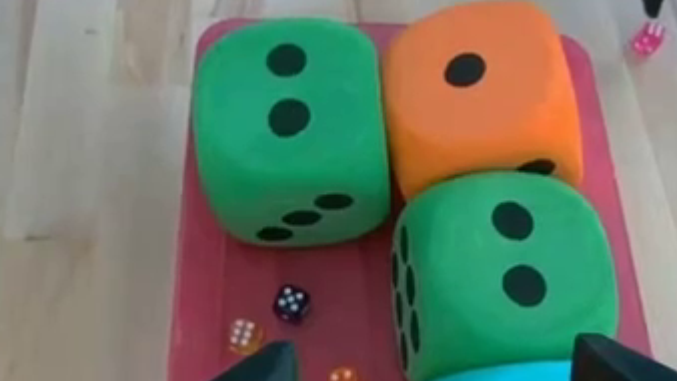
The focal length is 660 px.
[request] After mirroring the image left-to-right, would the orange die at column 481, row 91 sit to the left or right of the green die at column 285, row 127?
[reply] Left.
[request] If the photo were cut along a vertical line running between the orange die at column 481, row 91 and the green die at column 285, row 127, which piece would hold the orange die at column 481, row 91, the right or left one?
[reply] Right.
